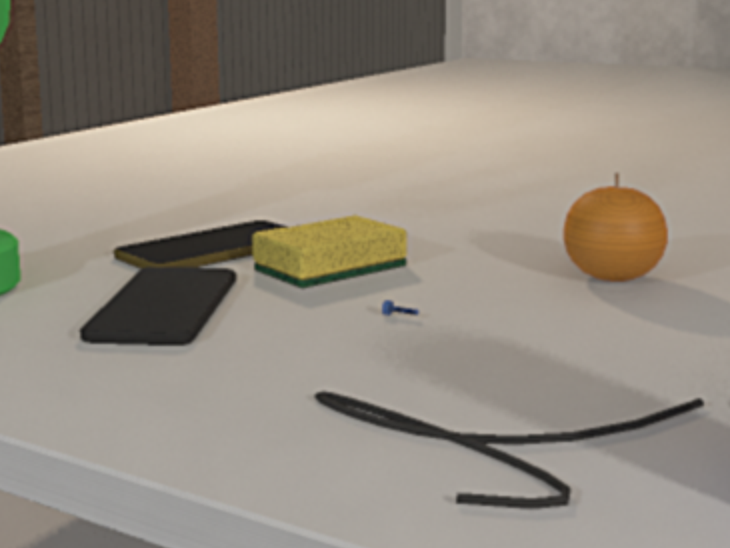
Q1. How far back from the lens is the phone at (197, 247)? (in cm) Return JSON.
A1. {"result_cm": 87.2}

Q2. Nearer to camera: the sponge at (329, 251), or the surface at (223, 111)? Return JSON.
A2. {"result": "sponge at (329, 251)"}

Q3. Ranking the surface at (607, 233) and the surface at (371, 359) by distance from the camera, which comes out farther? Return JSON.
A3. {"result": "surface at (607, 233)"}

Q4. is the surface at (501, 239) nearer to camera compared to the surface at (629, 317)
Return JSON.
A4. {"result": false}

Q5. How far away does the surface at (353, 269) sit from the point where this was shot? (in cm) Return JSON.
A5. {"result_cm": 81.9}

